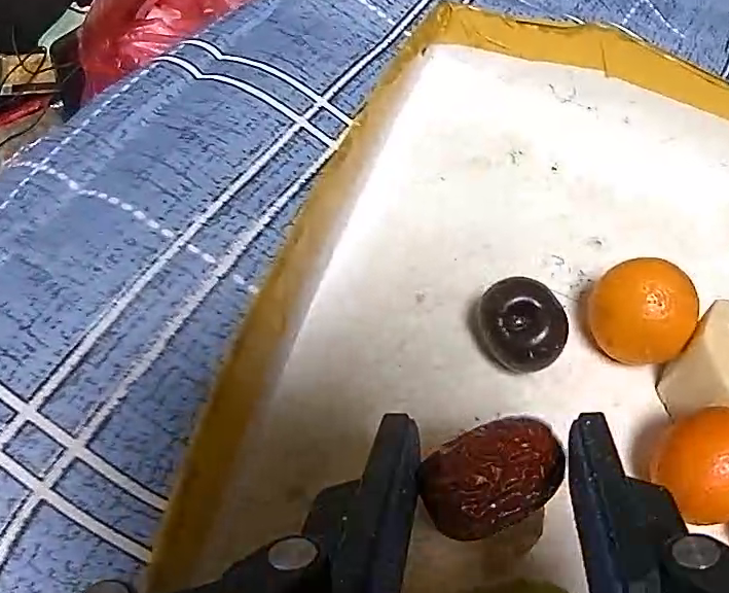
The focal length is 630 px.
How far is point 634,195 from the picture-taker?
0.241 metres

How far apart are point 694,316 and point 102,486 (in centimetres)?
17.2

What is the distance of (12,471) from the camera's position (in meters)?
0.136

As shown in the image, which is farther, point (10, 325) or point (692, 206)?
point (692, 206)

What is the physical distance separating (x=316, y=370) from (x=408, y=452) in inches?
2.56

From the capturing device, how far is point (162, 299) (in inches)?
6.91

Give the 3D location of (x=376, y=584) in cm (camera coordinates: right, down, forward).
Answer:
(0.0, 4.0, 8.2)

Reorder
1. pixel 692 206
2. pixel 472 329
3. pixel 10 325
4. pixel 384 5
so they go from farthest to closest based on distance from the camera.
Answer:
pixel 384 5 → pixel 692 206 → pixel 472 329 → pixel 10 325

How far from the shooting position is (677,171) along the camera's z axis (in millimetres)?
255

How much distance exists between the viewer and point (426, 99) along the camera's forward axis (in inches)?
9.93

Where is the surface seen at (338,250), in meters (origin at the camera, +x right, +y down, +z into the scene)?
(-0.008, -0.014, 0.199)

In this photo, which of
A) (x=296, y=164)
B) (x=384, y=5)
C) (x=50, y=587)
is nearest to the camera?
(x=50, y=587)

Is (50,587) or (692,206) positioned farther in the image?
(692,206)

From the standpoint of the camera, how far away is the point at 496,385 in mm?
182

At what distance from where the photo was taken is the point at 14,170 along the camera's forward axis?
0.201 metres

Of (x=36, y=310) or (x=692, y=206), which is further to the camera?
(x=692, y=206)

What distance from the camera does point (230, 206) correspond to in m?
0.200

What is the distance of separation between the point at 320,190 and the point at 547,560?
115 millimetres

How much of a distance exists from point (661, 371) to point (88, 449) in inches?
6.86

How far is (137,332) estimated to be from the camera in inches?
6.60

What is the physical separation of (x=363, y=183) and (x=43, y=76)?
0.624 metres

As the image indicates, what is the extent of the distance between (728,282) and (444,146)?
0.414 feet

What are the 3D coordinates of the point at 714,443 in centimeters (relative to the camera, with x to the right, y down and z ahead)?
(9.0, 4.0, 14.5)
